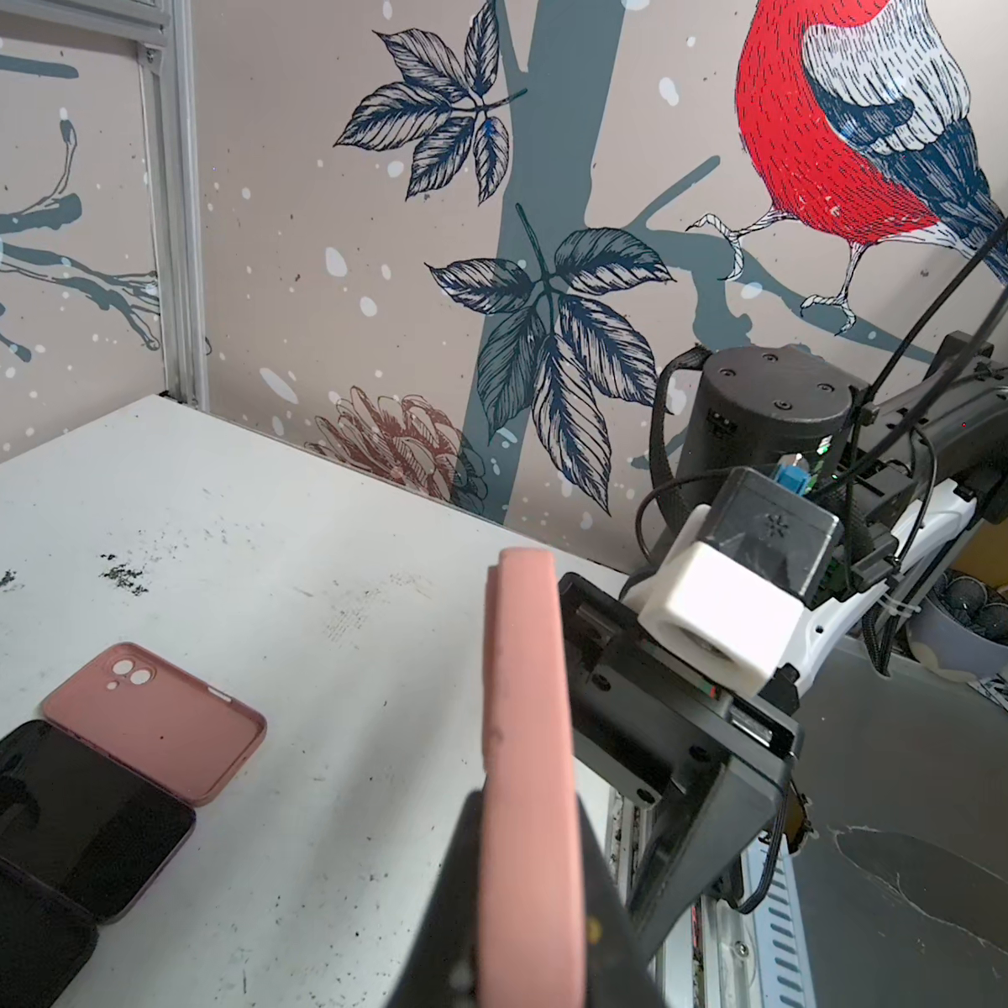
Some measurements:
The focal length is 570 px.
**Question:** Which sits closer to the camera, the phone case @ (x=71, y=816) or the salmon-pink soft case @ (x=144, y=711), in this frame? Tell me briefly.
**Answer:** Looks like the phone case.

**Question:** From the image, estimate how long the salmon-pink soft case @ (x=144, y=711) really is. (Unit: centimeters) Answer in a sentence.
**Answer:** It measures roughly 15.4 centimeters.

